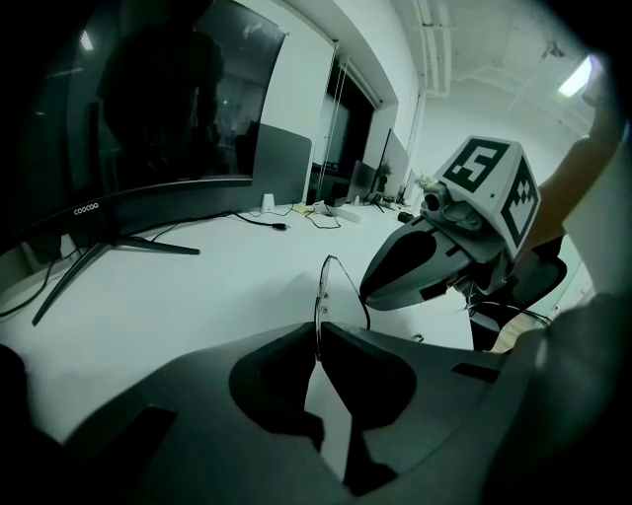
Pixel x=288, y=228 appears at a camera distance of 39.4 centimeters.
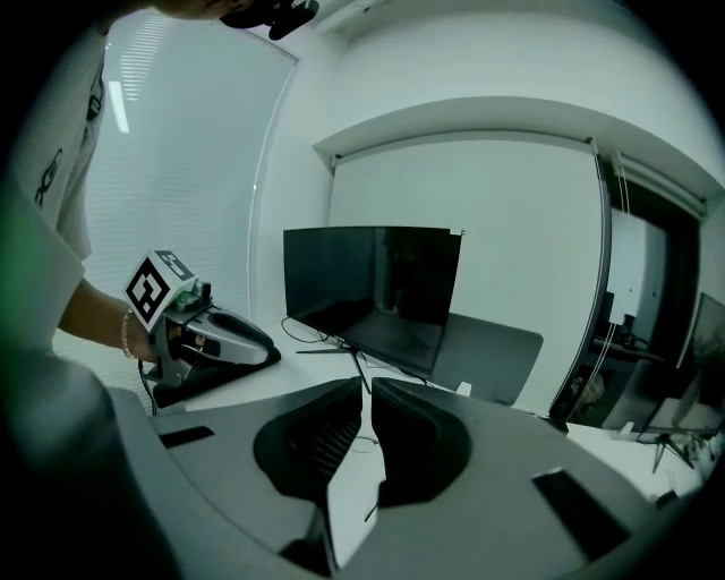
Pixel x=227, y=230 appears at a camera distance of 64.5 centimeters.
